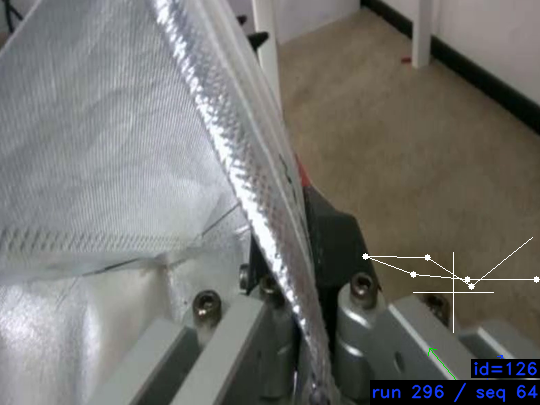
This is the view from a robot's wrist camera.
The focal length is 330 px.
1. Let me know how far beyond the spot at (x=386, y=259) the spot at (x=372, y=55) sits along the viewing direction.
19.2 in.
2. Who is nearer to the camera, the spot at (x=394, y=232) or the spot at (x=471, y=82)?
The spot at (x=394, y=232).
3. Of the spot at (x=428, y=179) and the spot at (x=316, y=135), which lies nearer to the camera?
The spot at (x=428, y=179).
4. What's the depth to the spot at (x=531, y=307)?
24.2 in.
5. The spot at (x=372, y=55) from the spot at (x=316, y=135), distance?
15.2 in.
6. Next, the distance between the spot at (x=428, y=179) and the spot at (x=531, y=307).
12.2 in.
